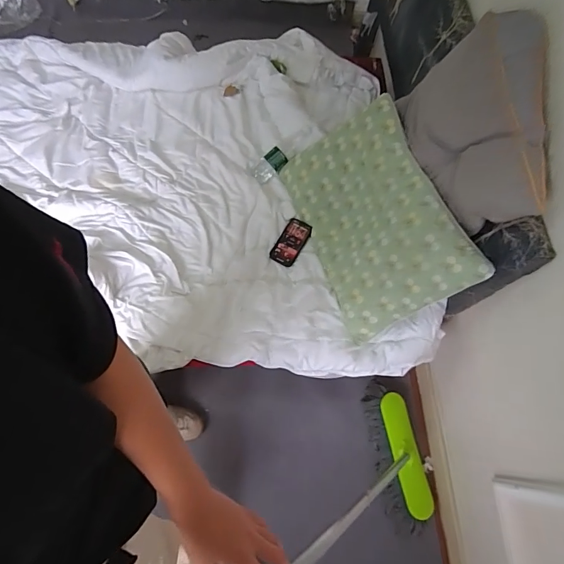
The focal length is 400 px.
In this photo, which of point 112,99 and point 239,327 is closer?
point 239,327

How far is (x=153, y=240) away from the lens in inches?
45.53

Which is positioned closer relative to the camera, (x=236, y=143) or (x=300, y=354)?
(x=300, y=354)

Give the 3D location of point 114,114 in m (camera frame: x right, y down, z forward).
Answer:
(-0.591, -0.593, 1.360)

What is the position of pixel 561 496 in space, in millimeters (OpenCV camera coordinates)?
(521, 398, 767)

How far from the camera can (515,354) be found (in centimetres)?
110.4

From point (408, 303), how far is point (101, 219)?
0.901m

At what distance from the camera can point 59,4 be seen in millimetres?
1992

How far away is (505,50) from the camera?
2.338ft

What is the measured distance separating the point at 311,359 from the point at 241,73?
100.5cm

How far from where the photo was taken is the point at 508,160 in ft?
2.565

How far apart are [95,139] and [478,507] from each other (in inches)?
64.44

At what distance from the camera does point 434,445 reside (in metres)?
1.272

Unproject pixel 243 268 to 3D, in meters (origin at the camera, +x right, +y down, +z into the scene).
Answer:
(-0.113, -0.040, 1.134)

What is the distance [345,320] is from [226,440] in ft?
1.955

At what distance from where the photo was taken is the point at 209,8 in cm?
199.9

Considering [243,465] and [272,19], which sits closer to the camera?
[243,465]

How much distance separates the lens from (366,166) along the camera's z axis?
42.28 inches

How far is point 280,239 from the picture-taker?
1.182 metres

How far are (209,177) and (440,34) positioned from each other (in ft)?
2.602

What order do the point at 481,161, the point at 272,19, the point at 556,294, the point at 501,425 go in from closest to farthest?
the point at 481,161
the point at 556,294
the point at 501,425
the point at 272,19

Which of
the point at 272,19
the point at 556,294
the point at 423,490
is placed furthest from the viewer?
the point at 272,19

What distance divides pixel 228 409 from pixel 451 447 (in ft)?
2.313
